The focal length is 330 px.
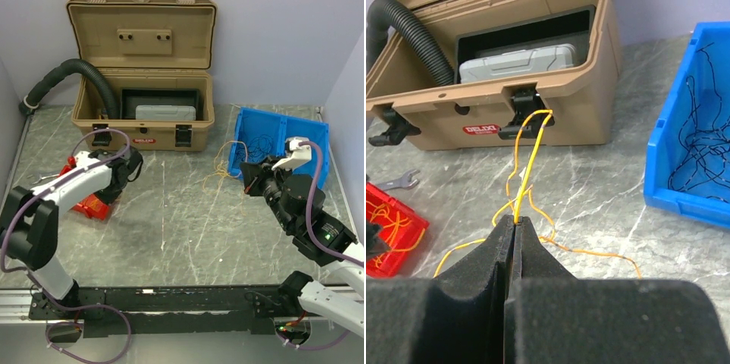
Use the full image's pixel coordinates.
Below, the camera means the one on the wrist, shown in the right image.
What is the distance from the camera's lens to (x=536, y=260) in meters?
0.091

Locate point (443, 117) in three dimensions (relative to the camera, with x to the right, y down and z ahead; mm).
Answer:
(-178, -108, 546)

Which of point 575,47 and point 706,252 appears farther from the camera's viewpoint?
point 575,47

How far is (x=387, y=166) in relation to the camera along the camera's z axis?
2.378ft

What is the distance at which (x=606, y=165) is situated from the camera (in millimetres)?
519

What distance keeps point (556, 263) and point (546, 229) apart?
41.2 cm

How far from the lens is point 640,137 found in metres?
0.522

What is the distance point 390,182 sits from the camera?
0.683m

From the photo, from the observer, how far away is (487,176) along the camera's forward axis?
1.961 feet

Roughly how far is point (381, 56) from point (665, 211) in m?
0.578

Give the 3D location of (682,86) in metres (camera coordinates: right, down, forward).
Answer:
(0.165, -0.118, 0.413)

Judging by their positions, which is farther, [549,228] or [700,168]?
[549,228]

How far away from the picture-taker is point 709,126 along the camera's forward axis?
1.590 feet

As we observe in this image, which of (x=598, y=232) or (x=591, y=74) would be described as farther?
(x=598, y=232)

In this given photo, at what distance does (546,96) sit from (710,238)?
0.267 metres

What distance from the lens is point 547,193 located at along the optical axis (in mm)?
532

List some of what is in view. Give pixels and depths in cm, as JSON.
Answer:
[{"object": "small wrench", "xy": [400, 180], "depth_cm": 67.6}]

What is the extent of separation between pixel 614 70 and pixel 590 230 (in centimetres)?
27.1
